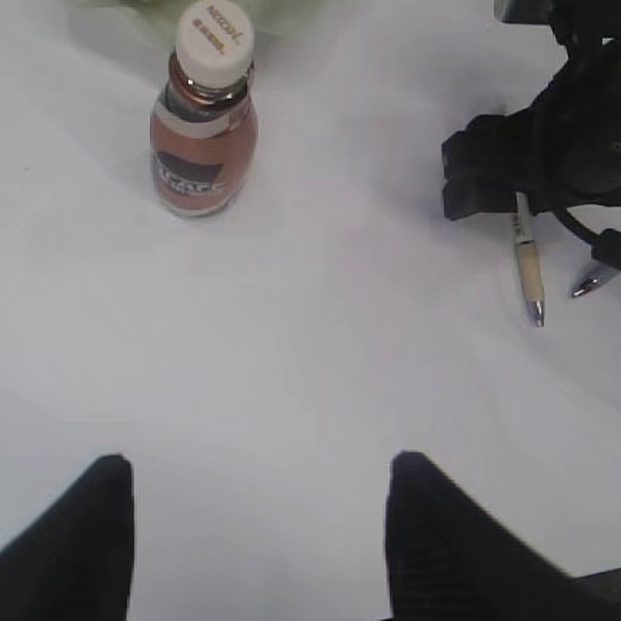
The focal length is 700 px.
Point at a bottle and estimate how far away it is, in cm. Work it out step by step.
Location: (204, 117)
Edge pixels: (154, 108), (253, 108)
Size in the image = 253 - 154 = 99 px
Actual size: about 4.8 cm
Distance from the camera = focal length * actual size / size in the image = 700 * 4.8 / 99 = 33.9 cm
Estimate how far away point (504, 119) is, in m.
0.390
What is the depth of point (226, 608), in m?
0.409
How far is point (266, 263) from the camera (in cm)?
44.2
